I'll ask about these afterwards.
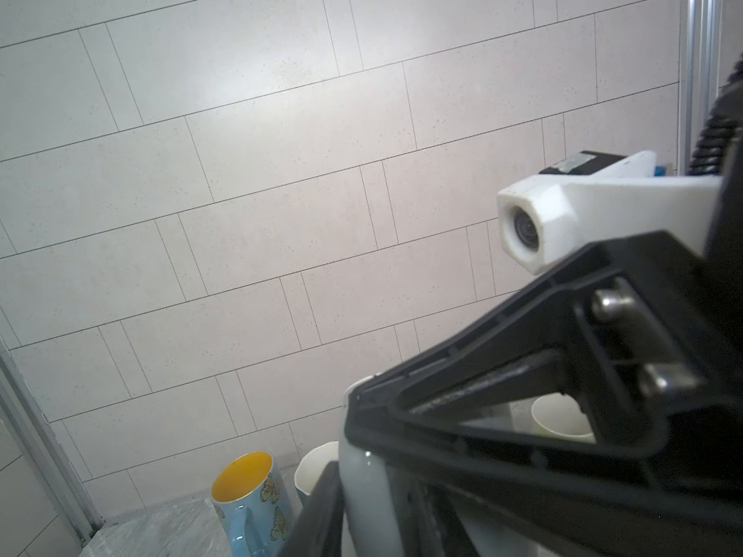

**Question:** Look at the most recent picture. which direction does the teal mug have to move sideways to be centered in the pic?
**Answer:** Right.

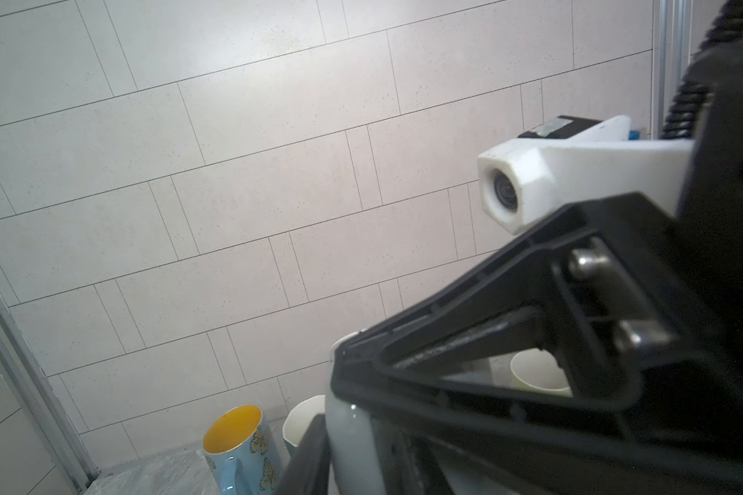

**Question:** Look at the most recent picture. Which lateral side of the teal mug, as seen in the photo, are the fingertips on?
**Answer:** Right.

